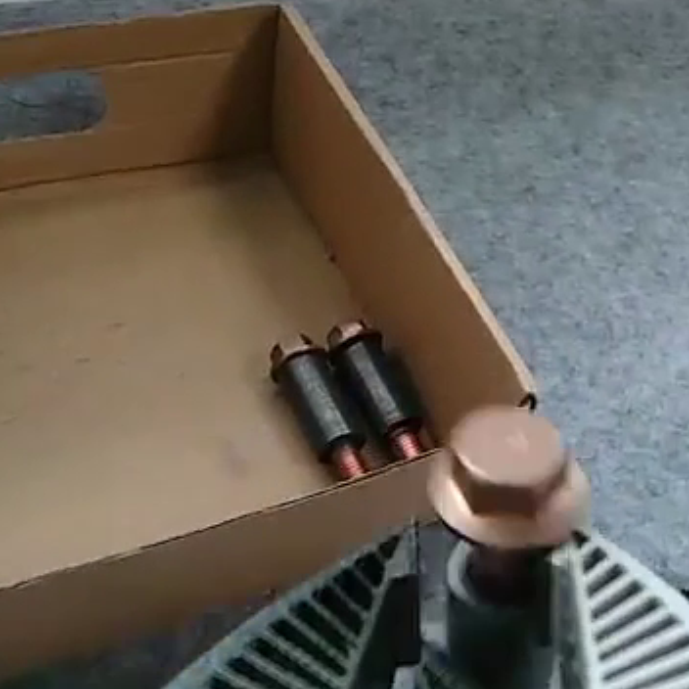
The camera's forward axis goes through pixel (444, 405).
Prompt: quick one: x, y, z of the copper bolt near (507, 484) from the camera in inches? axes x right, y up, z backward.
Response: (0.3, -0.4, -4.2)

